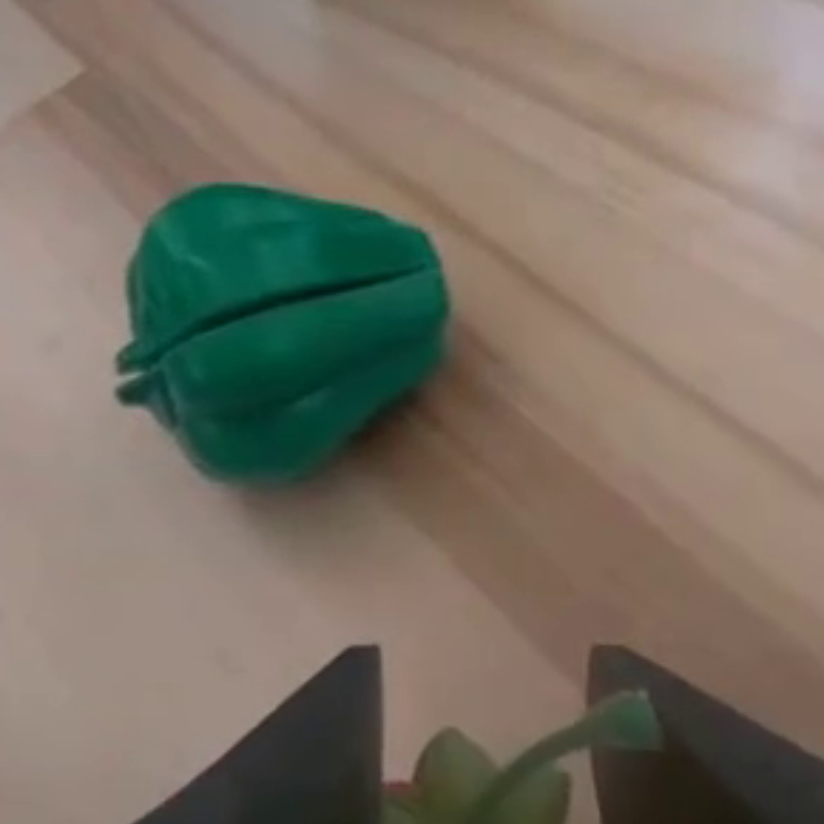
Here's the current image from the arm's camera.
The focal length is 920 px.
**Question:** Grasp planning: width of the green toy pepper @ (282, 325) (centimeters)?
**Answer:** 5 centimeters wide.

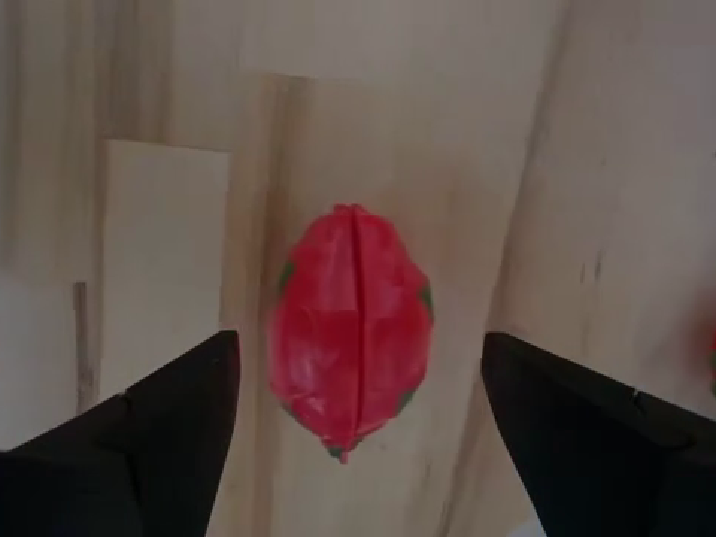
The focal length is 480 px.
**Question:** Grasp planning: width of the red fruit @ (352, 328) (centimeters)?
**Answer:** 5 centimeters wide.

